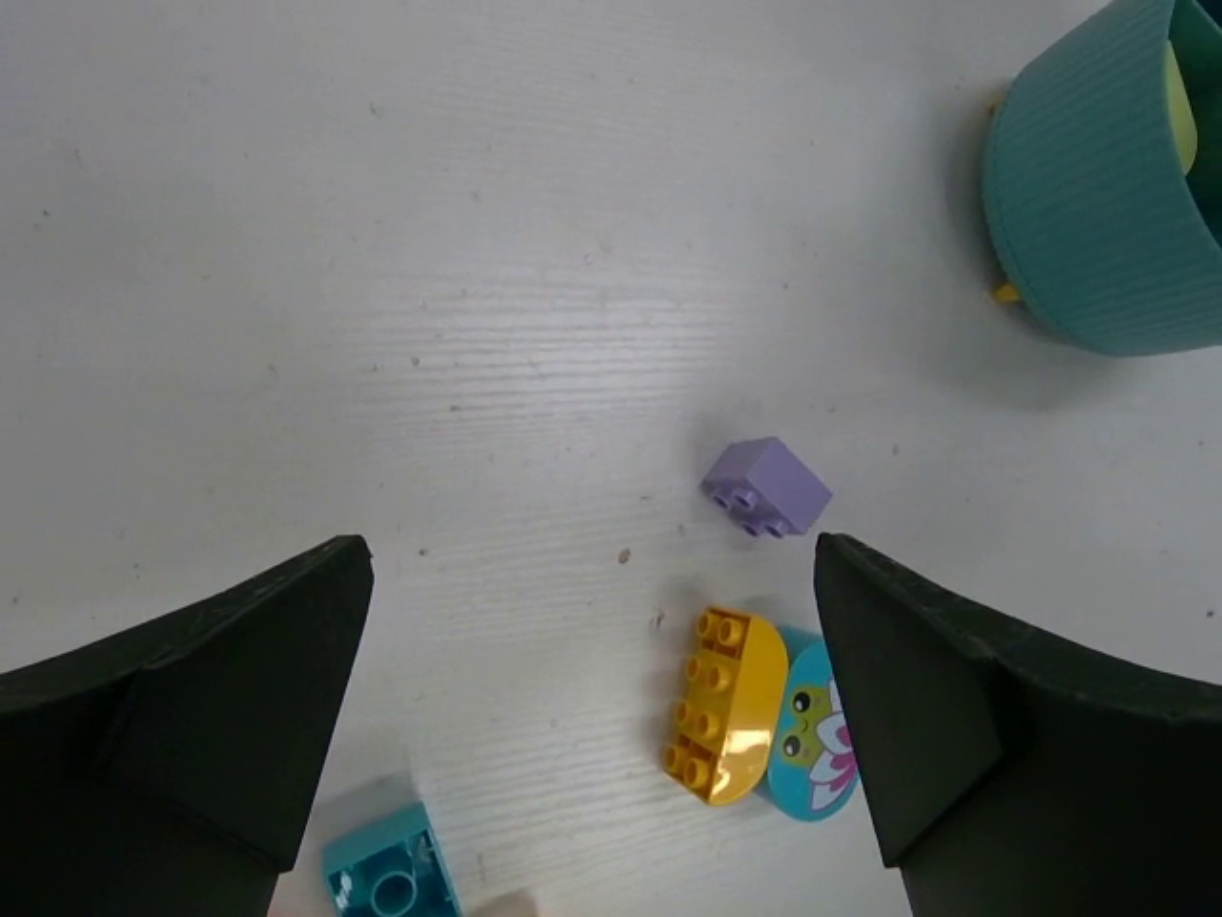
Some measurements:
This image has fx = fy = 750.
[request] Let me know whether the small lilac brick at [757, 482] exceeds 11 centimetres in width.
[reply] no
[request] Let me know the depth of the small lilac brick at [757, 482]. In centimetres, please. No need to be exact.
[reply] About 26 centimetres.
